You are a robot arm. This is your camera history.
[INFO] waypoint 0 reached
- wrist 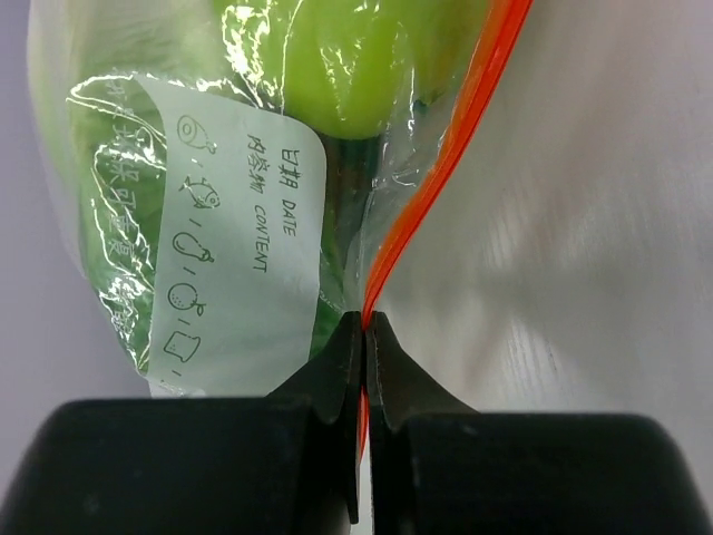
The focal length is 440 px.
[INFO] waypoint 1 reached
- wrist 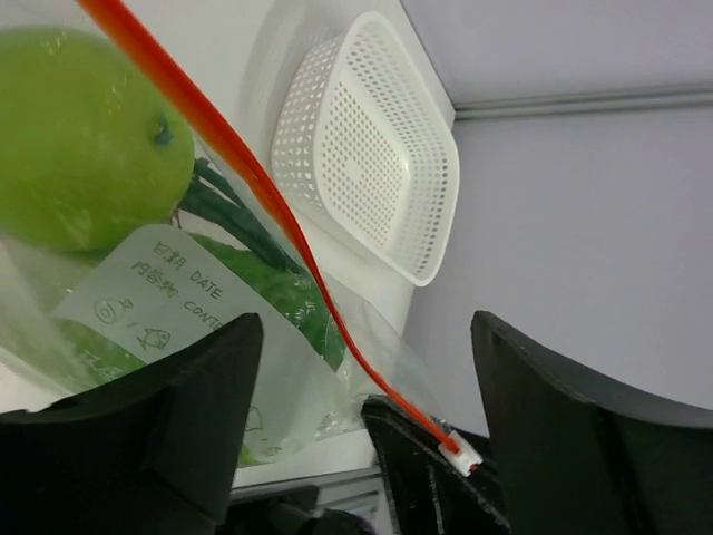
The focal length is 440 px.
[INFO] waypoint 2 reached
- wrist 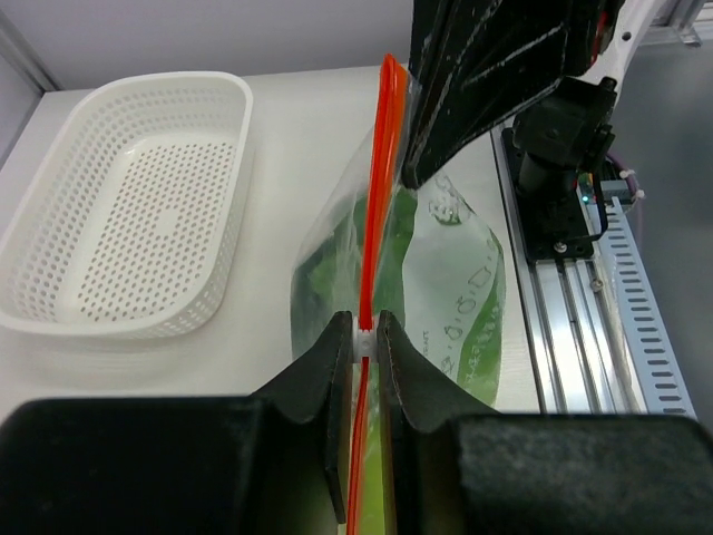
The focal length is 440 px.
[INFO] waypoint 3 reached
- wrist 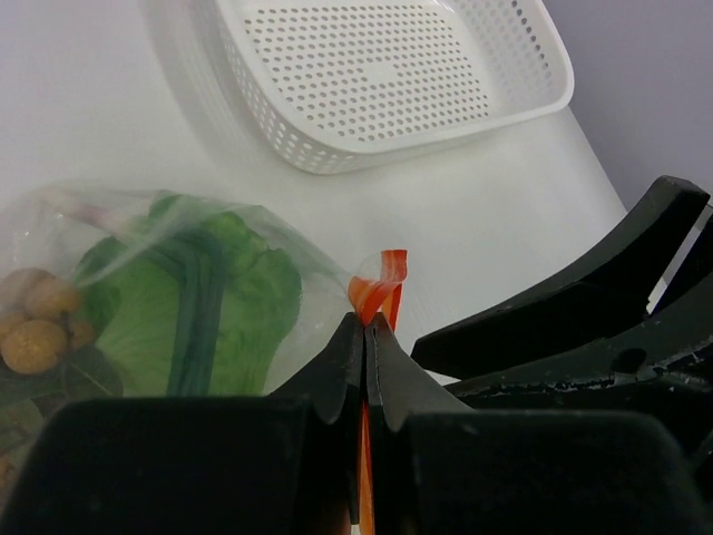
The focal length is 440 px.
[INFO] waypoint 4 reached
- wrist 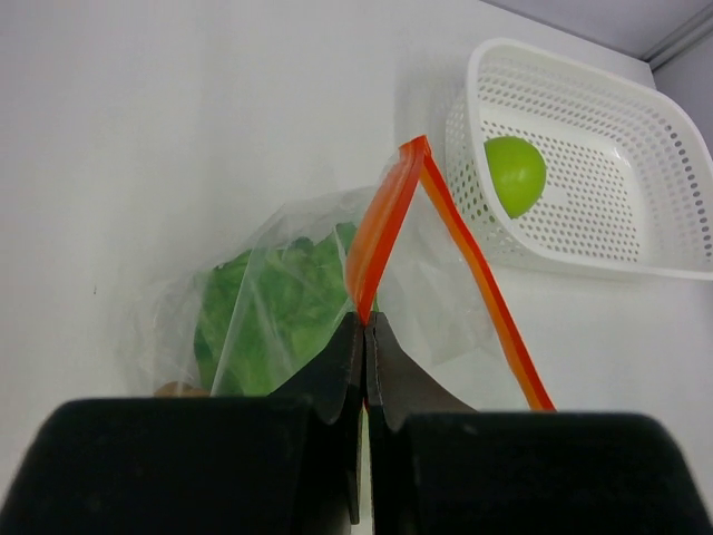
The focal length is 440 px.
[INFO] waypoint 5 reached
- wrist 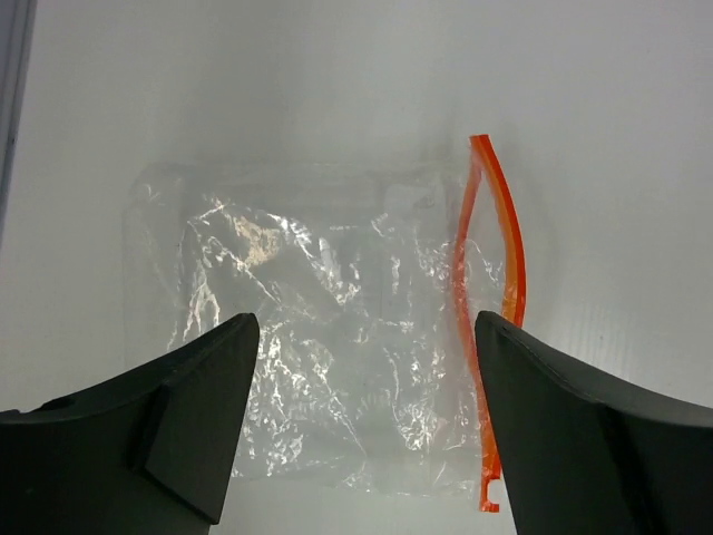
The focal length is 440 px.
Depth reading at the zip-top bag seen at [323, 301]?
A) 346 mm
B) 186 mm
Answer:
A
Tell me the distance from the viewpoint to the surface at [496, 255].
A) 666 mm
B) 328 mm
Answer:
B
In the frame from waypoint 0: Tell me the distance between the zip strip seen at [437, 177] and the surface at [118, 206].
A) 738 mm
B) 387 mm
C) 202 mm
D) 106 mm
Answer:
D
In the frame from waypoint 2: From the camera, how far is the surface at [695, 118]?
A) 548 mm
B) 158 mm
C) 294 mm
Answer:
A
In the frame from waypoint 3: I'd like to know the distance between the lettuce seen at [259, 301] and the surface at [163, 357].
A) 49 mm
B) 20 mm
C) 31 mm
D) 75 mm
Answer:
D
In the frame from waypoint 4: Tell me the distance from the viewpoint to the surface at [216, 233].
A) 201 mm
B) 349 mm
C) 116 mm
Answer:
B
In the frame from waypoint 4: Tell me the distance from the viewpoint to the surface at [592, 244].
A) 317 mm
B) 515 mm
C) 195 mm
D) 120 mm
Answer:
B
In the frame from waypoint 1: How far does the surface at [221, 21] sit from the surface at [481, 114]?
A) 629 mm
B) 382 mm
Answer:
A
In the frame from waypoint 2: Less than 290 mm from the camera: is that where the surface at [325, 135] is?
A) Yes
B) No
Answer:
B
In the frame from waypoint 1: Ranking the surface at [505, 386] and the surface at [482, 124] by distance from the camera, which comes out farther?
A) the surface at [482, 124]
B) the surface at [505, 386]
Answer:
A
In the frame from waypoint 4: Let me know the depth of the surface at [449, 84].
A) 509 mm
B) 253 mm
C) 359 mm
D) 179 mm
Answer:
A
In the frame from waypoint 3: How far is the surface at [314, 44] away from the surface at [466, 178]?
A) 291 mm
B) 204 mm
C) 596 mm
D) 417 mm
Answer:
B
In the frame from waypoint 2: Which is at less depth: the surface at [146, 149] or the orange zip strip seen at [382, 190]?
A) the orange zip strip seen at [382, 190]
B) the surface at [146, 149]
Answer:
A
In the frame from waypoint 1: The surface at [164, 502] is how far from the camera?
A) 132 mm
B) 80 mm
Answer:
B
